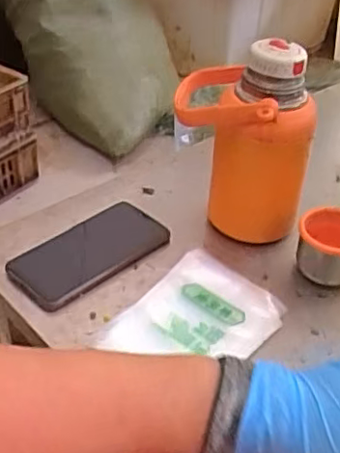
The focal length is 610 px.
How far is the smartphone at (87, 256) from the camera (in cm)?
60.2
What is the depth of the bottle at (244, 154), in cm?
61.4
